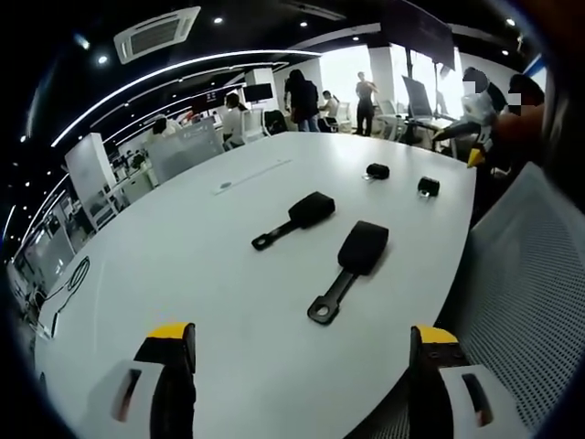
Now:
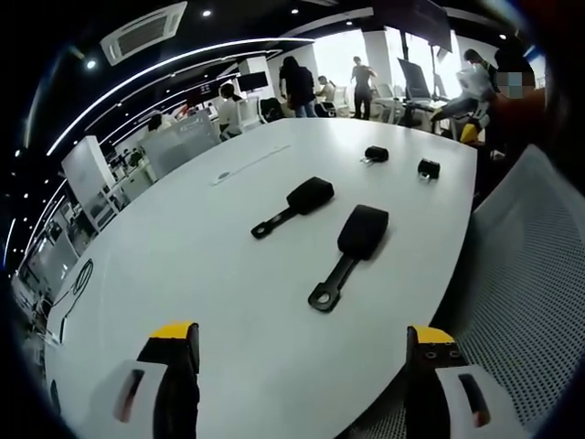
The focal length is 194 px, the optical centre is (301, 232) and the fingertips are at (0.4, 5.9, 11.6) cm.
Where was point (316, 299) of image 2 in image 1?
[315, 312]
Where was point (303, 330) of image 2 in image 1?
[301, 341]
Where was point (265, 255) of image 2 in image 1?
[265, 267]
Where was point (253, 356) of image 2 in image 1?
[250, 363]
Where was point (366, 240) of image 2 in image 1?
[365, 256]
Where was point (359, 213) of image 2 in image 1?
[360, 229]
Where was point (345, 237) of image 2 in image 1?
[345, 252]
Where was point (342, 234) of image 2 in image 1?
[342, 249]
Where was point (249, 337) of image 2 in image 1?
[245, 344]
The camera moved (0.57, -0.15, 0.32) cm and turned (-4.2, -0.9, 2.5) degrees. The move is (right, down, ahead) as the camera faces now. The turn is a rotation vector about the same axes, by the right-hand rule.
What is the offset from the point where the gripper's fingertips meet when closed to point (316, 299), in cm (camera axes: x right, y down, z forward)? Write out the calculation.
Same point in image 1: (315, 312)
Lens distortion: small
Without the rotation = (315, 312) rotated by (4.2, 0.9, -2.5) degrees = (321, 295)
Shift in x = 321 - 316 = 5 px, too small to triangulate
Estimated depth: about 20.9 cm
Right of the camera: about 1.7 cm
Down from the camera: about 7.5 cm
Offset = (right, down, depth) - fingertips = (1.7, 7.5, 20.9) - (0.4, 5.9, 11.6) = (1.3, 1.6, 9.3) cm
Between the fingers? no
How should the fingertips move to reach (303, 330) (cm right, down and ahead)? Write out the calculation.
Same point in image 1: (301, 341)
Lens distortion: too large to triangulate
Estimated depth: about 18.9 cm
Right of the camera: about 0.2 cm
Down from the camera: about 10.5 cm
Offset = (right, down, depth) - fingertips = (0.2, 10.5, 18.9) - (0.4, 5.9, 11.6) = (-0.2, 4.6, 7.3) cm
Between the fingers? no
